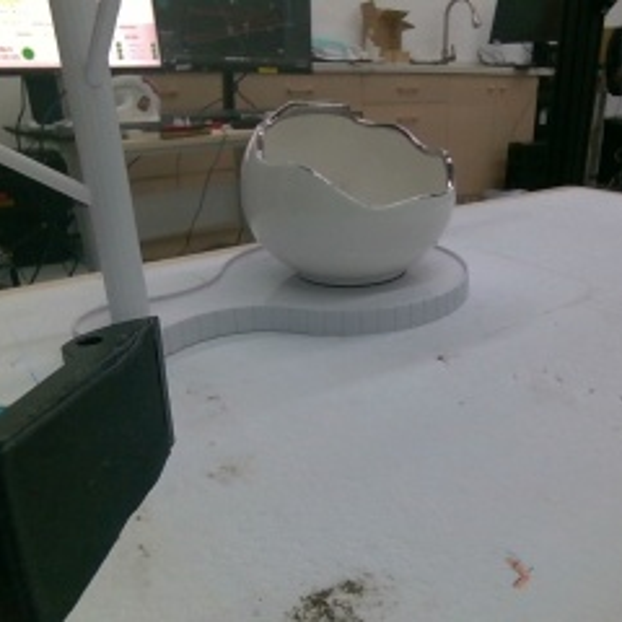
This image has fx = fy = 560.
> I'm wondering whether the white egg-shaped bowl is less wide than 8 inches.
Yes
> What's the range from the camera to the white post at pixel (89, 92), in inches?
9.9 inches.
> What distance separates the white egg-shaped bowl at pixel (358, 213) from the white post at pixel (89, 92), in inches?
Around 5.5 inches, point to point.
